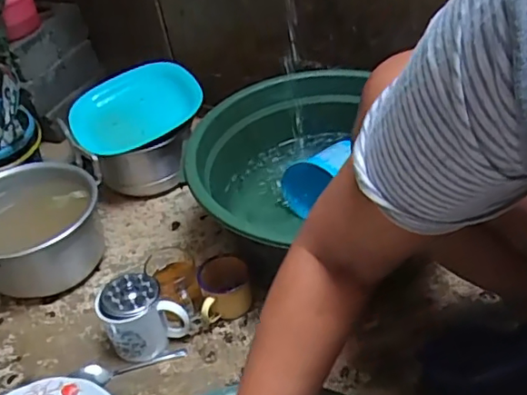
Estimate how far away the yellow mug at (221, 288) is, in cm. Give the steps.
Edges: (224, 254), (224, 320)
True size ~ 9.8 cm
Apparent size = 320 - 254 = 66 px
Focal length ~ 550 px
Depth = focal length * true size / apparent size = 550 * 9.8 / 66 = 81.7 cm
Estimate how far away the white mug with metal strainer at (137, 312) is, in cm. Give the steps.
Edges: (110, 280), (164, 351)
True size ~ 12.4 cm
Apparent size = sqrt((164 - 110)**2 + (351 - 280)**2) = 89 px
Depth = focal length * true size / apparent size = 550 * 12.4 / 89 = 76.6 cm
